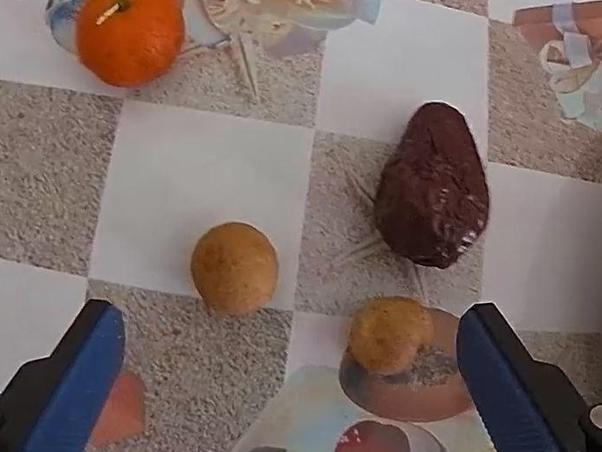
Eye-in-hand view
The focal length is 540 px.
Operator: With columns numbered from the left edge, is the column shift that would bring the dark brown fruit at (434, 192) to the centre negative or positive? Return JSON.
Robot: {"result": "negative"}
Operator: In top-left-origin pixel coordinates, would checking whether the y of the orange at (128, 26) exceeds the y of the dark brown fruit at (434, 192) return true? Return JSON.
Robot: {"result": "no"}
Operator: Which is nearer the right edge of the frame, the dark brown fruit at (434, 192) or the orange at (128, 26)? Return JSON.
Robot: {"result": "the dark brown fruit"}
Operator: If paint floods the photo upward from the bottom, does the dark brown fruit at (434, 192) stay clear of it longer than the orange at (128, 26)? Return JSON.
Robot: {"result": "no"}
